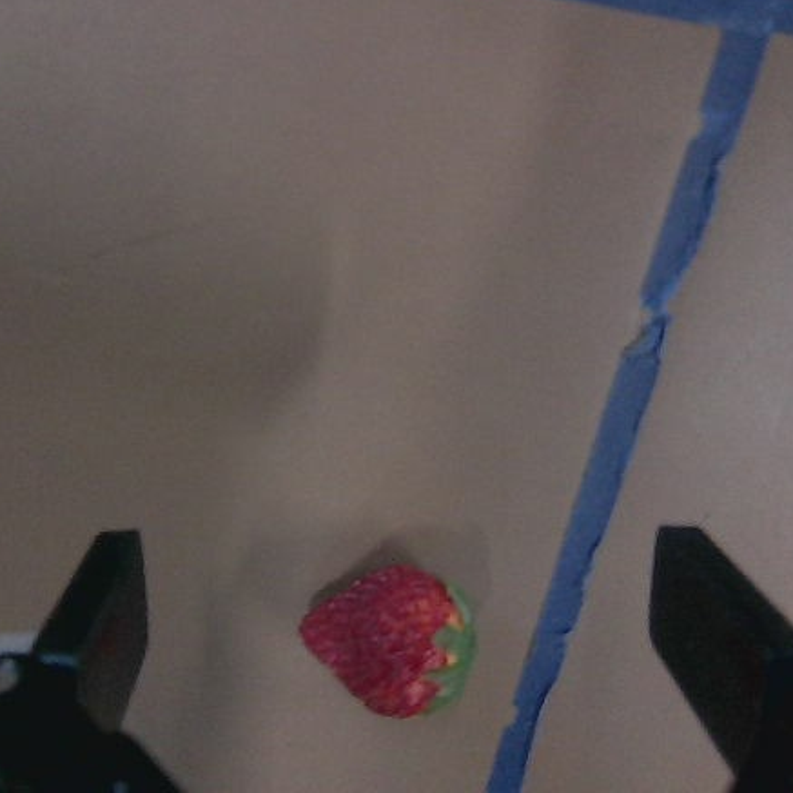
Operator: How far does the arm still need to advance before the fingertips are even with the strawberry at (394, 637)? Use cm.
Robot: 1.3 centimeters
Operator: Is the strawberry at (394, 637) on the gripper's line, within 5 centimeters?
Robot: Yes
